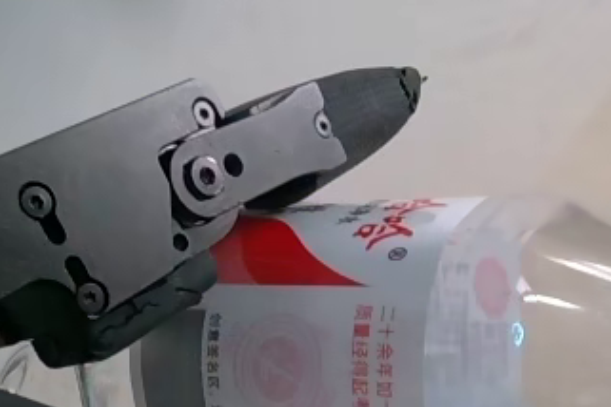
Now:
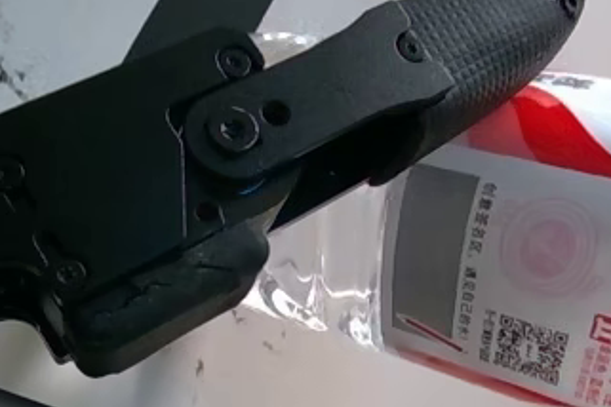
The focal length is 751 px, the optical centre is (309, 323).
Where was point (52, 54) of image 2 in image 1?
out of view
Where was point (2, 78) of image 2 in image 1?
out of view
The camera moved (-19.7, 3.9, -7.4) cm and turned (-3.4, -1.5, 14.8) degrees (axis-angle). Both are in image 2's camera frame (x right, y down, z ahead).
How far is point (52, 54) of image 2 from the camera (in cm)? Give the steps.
Same point in image 1: out of view, so can't triangulate
Estimated depth ≈ 13.0 cm
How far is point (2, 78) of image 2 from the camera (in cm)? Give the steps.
Same point in image 1: out of view, so can't triangulate
Estimated depth ≈ 12.3 cm
